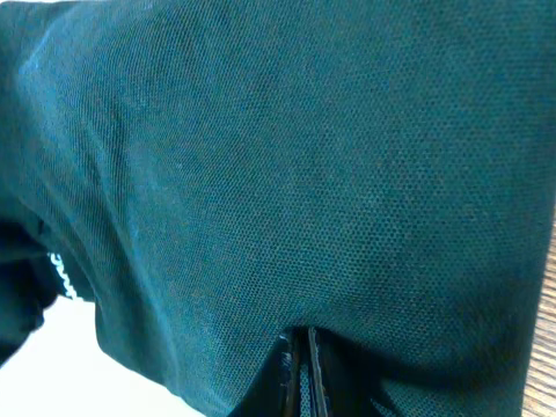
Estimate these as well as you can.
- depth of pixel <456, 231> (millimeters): 74
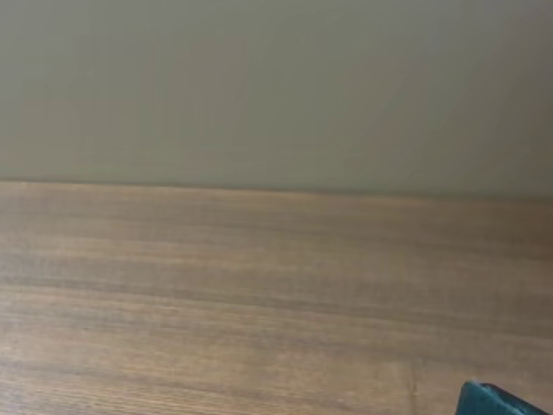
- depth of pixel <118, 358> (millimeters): 371
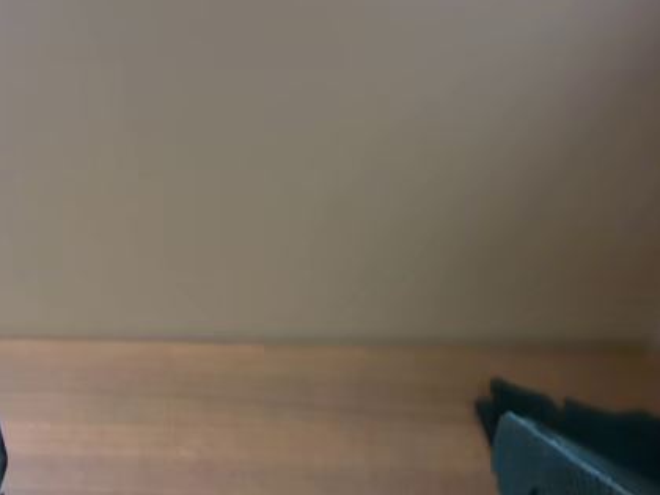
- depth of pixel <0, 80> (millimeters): 461
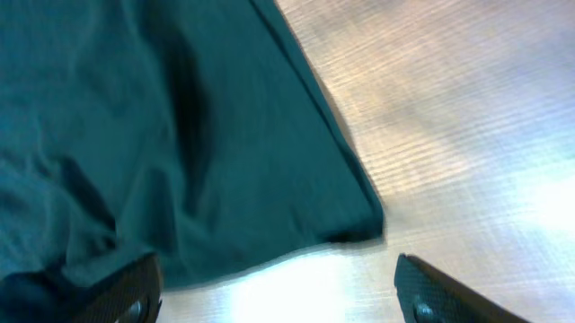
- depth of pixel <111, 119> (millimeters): 224
